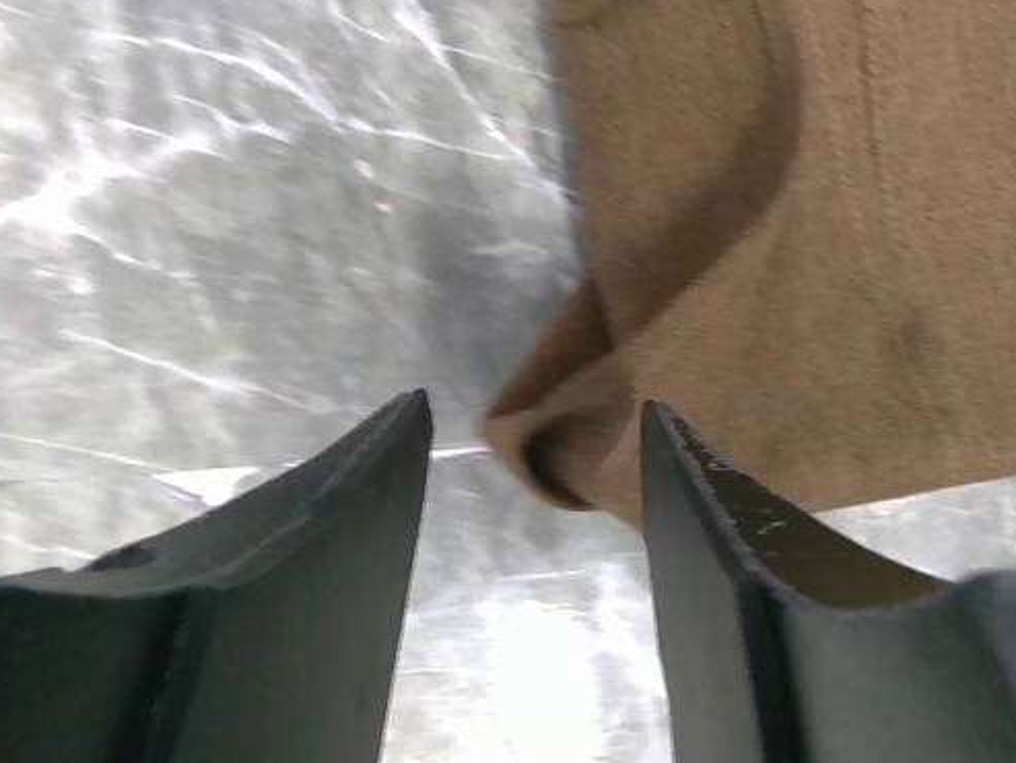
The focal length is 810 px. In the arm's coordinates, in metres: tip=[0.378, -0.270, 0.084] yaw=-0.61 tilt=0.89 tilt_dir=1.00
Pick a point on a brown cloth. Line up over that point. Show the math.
Brown cloth: at (901, 118)
Spot straight below the gripper: (555, 396)
Offset right in the image ~ 0.088 m
Offset up in the image ~ 0.071 m
Image right, in the arm's axes = (cos(yaw), sin(yaw)) = (cos(-0.61), sin(-0.61)) = (0.820, -0.573)
Image up, in the arm's axes = (-sin(yaw), cos(yaw)) = (0.573, 0.820)
Move = offset right * image right + offset up * image up = 0.088 * (0.820, -0.573) + 0.071 * (0.573, 0.820) = (0.113, 0.008) m
Goal = tip + move = (0.378, -0.270) + (0.113, 0.008) = (0.491, -0.262) m
Length of the move = sqrt(0.113**2 + 0.008**2) = 0.113 m
Lined up before the move (within 0.02 m)? 0.113 >= 0.02, so no
